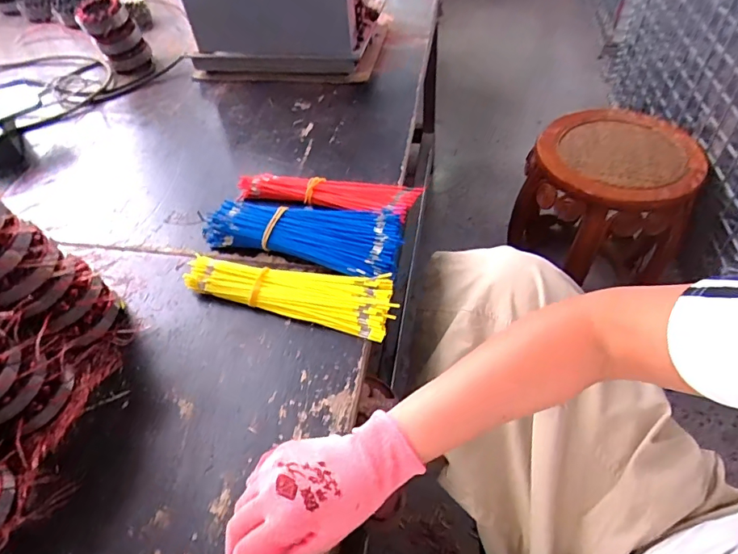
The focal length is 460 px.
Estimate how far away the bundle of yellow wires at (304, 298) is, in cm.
53.2
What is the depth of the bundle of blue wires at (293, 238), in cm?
57.7
